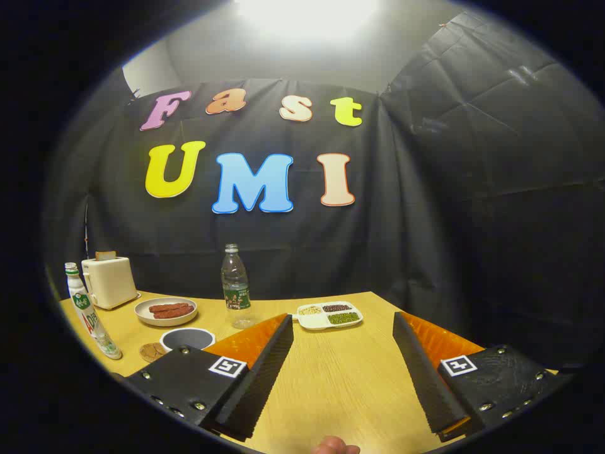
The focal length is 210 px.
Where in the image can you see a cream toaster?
(109, 280)

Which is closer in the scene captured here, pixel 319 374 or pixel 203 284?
pixel 319 374

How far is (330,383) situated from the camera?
204 mm

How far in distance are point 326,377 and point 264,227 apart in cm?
72.7

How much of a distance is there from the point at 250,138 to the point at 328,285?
894 mm

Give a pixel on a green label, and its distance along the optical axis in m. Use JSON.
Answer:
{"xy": [237, 299], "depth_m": 0.451}

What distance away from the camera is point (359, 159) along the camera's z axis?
3.364 feet

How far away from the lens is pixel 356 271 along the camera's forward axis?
37.29 inches

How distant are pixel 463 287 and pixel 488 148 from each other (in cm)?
67.8

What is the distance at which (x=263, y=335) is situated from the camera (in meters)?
0.113

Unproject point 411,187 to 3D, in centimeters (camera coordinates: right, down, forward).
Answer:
(52.6, -23.2, 90.2)

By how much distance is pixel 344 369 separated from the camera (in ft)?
0.784

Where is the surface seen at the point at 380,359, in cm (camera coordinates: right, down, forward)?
(11.2, 24.8, 25.1)

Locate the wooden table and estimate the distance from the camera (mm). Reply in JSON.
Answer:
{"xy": [341, 384], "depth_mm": 199}

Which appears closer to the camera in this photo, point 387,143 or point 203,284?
point 203,284

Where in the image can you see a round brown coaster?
(152, 351)

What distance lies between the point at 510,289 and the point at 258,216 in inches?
41.94

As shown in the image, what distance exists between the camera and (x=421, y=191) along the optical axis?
87.5 cm

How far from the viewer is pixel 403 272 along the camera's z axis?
89.4 cm

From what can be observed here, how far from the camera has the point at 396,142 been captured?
0.994m

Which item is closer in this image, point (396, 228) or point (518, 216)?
point (518, 216)
